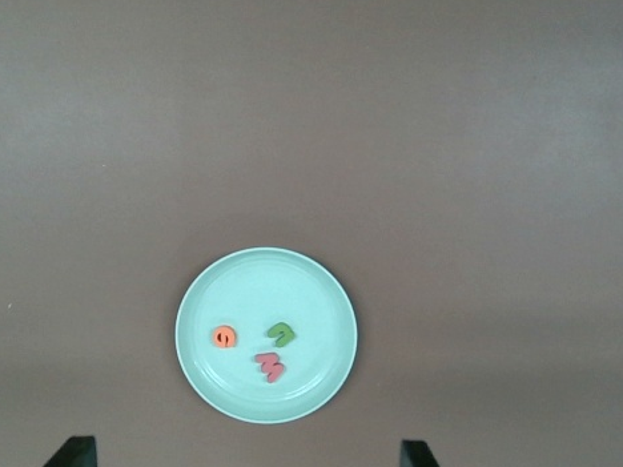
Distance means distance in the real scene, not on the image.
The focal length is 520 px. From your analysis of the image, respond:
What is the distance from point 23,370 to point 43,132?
27.5 cm

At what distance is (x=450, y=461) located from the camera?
0.60m

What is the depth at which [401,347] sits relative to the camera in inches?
23.03

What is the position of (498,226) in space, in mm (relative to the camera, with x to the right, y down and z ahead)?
(205, -7, 578)

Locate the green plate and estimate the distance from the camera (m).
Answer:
(302, 286), 0.569 m

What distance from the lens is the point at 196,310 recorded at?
0.56 m

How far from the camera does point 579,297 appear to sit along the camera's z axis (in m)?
0.59

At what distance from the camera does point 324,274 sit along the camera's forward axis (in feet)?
1.82

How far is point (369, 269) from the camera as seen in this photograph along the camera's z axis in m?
0.58

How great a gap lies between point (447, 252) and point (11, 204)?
1.607 ft

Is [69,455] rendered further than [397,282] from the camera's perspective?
No

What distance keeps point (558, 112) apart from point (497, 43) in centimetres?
9.9

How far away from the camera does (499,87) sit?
1.860 ft

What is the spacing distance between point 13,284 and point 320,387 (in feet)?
1.21

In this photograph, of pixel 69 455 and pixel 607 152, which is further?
pixel 607 152

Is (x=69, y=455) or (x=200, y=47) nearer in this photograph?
(x=69, y=455)

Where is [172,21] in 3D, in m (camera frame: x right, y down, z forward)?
(-0.148, -0.224, 0.551)

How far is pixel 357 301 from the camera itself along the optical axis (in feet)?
1.90
